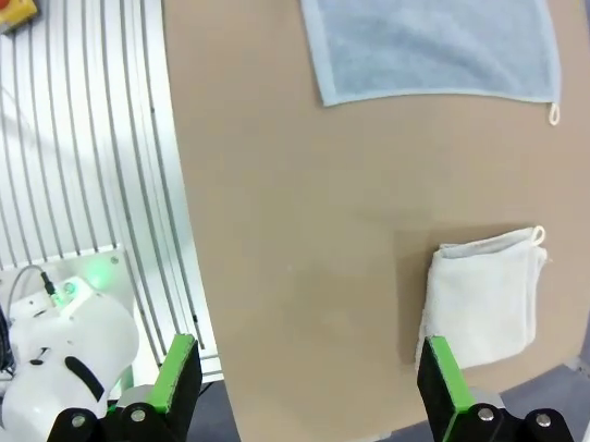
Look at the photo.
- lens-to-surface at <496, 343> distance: 0.461 metres
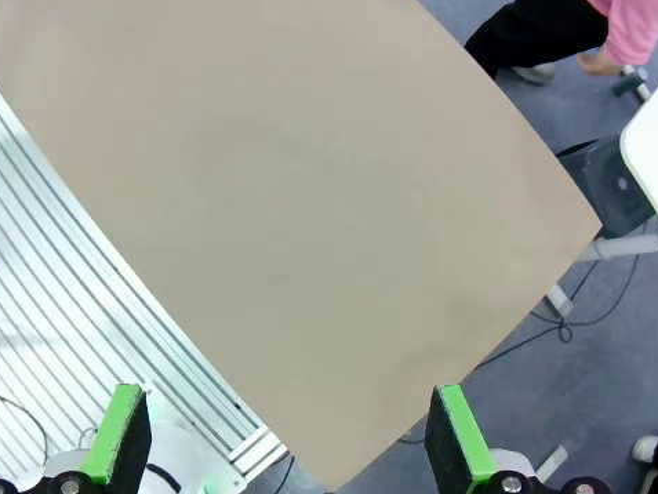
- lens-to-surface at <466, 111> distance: 0.729 metres
